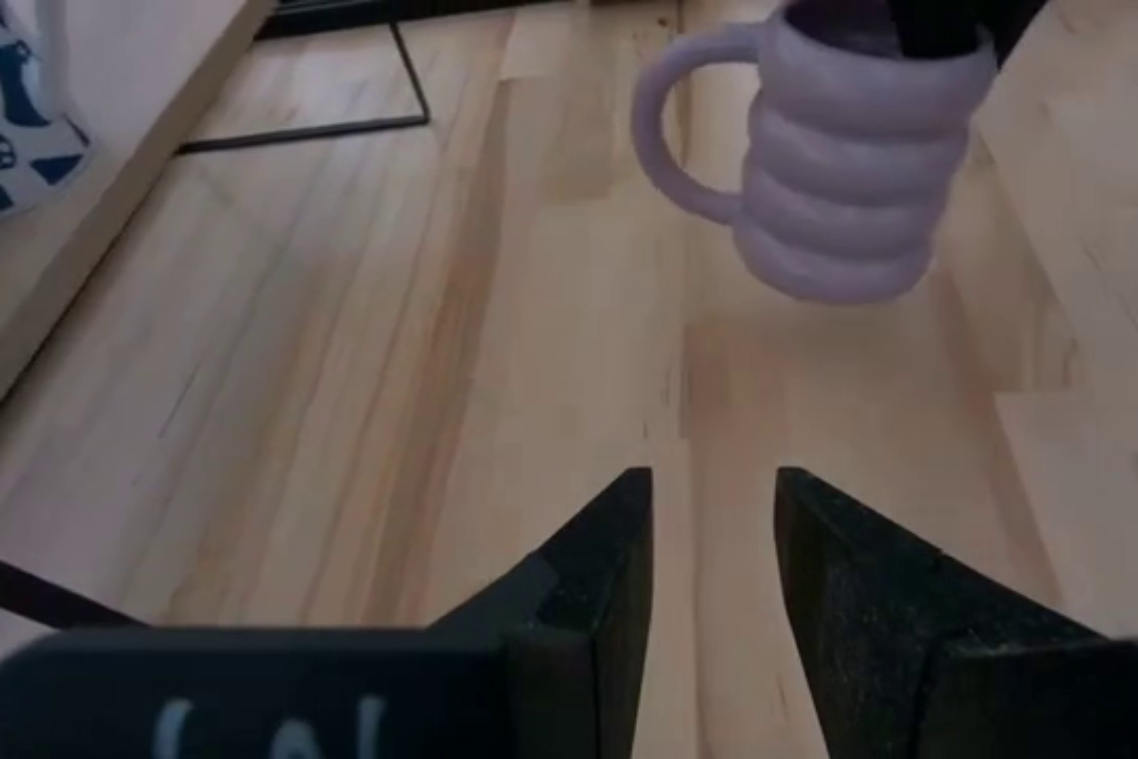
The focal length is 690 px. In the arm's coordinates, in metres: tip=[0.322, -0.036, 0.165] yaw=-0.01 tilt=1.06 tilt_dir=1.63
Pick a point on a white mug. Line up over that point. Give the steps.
White mug: pixel (36, 144)
Spot straight below the gripper: (749, 753)
Error right in the image ~ -0.215 m
Error up in the image ~ 0.147 m
Image right, in the arm's axes = (cos(yaw), sin(yaw)) = (cos(-0.01), sin(-0.01)) = (1.000, -0.010)
Image up, in the arm's axes = (-sin(yaw), cos(yaw)) = (0.010, 1.000)
Move = error right * image right + error up * image up = -0.215 * (1.000, -0.010) + 0.147 * (0.010, 1.000) = (-0.214, 0.149) m
New position = tip + move = (0.322, -0.036) + (-0.214, 0.149) = (0.108, 0.113) m
Length of the move = sqrt((-0.214)**2 + 0.149**2) = 0.261 m
Already lined up (within 0.02 m)? 0.261 >= 0.02, so no
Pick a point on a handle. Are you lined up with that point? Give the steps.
Handle: pixel (726, 45)
Spot straight below the gripper: (749, 753)
Error right in the image ~ 0.011 m (as if seen from straight overhead; perspective puts the point's pixel left of the landing spot)
Error up in the image ~ 0.196 m
Image right, in the arm's axes = (cos(yaw), sin(yaw)) = (cos(-0.01), sin(-0.01)) = (1.000, -0.010)
Image up, in the arm's axes = (-sin(yaw), cos(yaw)) = (0.010, 1.000)
Move = error right * image right + error up * image up = 0.011 * (1.000, -0.010) + 0.196 * (0.010, 1.000) = (0.013, 0.196) m
New position = tip + move = (0.322, -0.036) + (0.013, 0.196) = (0.335, 0.160) m
Length of the move = sqrt(0.013**2 + 0.196**2) = 0.196 m
Lined up (within 0.02 m)? 0.196 >= 0.02, so no
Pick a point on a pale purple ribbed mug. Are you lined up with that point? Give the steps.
Pale purple ribbed mug: pixel (856, 125)
Spot straight below the gripper: (749, 753)
Error right in the image ~ 0.051 m
Error up in the image ~ 0.158 m
Image right, in the arm's axes = (cos(yaw), sin(yaw)) = (cos(-0.01), sin(-0.01)) = (1.000, -0.010)
Image up, in the arm's axes = (-sin(yaw), cos(yaw)) = (0.010, 1.000)
Move = error right * image right + error up * image up = 0.051 * (1.000, -0.010) + 0.158 * (0.010, 1.000) = (0.053, 0.157) m
New position = tip + move = (0.322, -0.036) + (0.053, 0.157) = (0.375, 0.121) m
Length of the move = sqrt(0.053**2 + 0.157**2) = 0.166 m
Lined up (within 0.02 m)? 0.166 >= 0.02, so no
